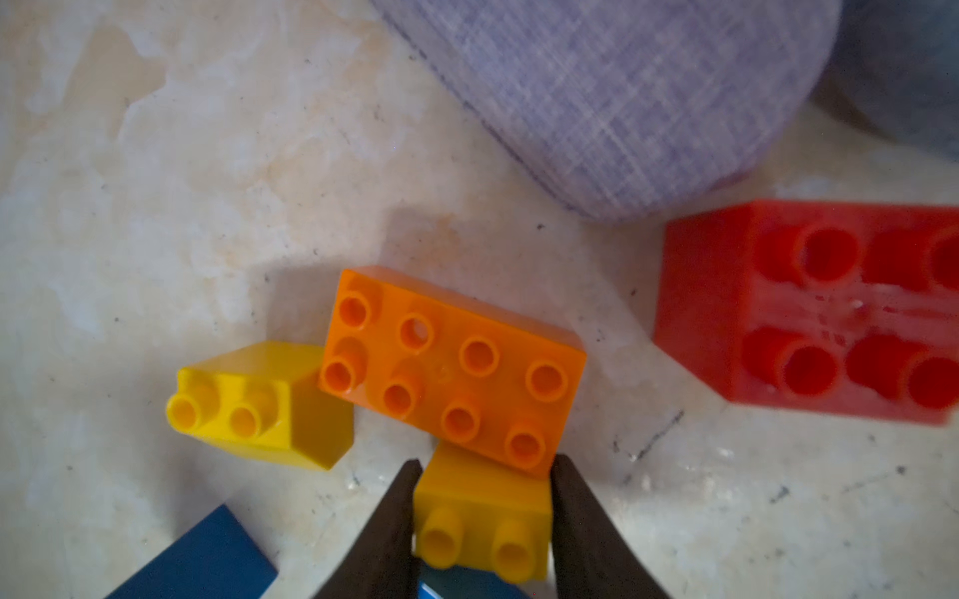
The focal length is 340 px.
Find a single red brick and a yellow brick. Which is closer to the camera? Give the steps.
Single red brick: pixel (809, 306), depth ≈ 5.4 cm
Yellow brick: pixel (482, 518), depth ≈ 7.4 cm
Comparison: 5.4 < 7.4
Answer: single red brick
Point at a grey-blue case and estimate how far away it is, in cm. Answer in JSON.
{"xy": [622, 94], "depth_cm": 6.0}
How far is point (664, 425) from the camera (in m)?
0.098
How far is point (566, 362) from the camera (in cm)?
8.1
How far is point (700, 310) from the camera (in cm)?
6.9
